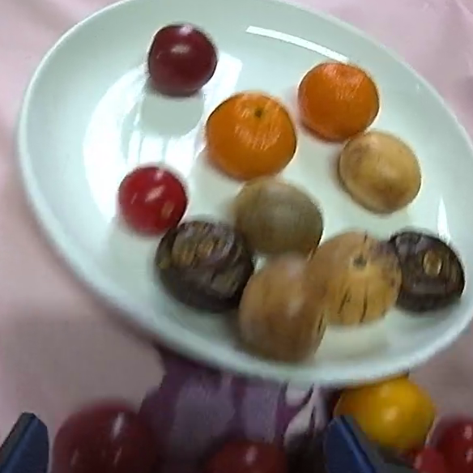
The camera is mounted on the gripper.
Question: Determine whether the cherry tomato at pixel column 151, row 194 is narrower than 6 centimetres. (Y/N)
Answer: Y

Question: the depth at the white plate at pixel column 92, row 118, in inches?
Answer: Approx. 9.6 inches

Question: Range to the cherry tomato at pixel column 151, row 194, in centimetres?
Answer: Approx. 20.3 centimetres

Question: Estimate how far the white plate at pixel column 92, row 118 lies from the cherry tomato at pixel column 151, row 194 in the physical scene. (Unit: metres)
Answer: Approx. 0.073 metres

